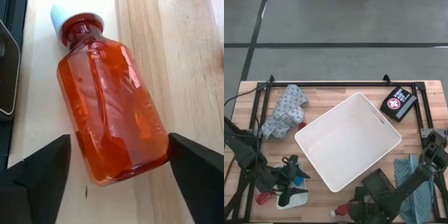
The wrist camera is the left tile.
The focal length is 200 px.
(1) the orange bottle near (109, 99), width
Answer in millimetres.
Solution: 41 millimetres
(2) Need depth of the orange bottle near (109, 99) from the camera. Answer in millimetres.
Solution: 95 millimetres
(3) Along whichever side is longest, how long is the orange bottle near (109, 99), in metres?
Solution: 0.09 metres
